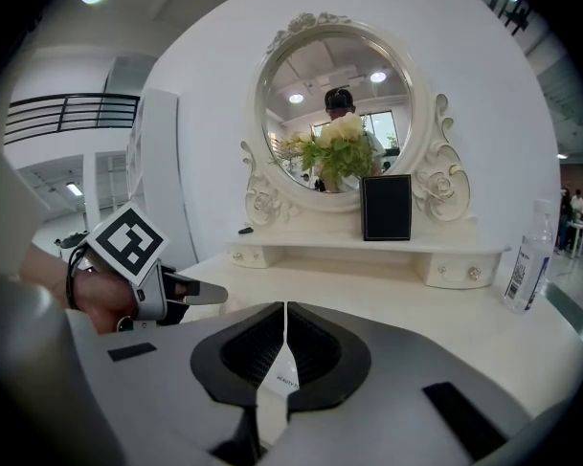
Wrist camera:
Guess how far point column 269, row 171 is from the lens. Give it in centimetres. Its depth is about 42.7 cm.
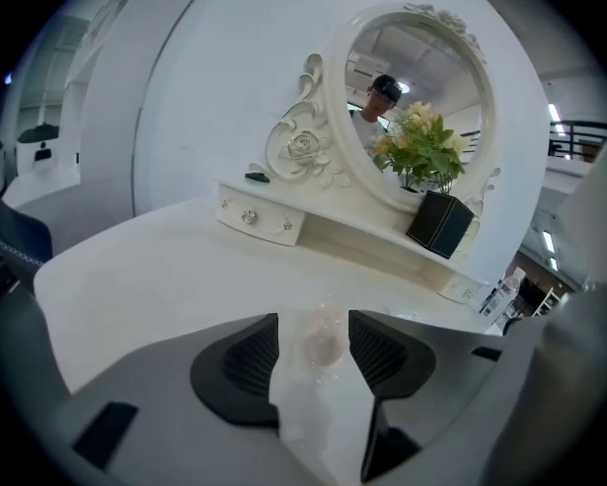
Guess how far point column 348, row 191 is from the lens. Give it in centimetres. Its depth is about 33.1 cm.
